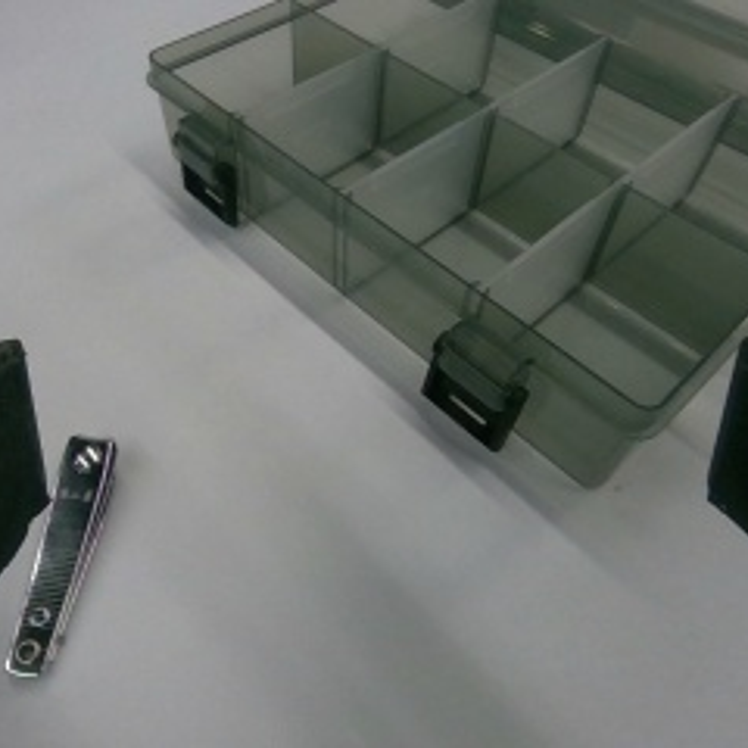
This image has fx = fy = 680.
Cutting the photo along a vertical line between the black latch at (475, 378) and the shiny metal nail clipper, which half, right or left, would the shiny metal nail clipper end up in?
left
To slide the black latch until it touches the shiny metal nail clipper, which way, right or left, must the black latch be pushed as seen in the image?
left
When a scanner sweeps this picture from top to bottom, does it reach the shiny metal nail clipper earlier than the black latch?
no
